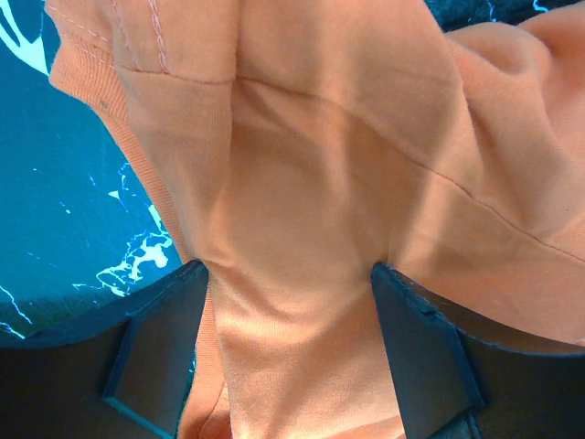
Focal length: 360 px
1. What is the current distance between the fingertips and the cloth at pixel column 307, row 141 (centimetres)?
5.7 centimeters, roughly.
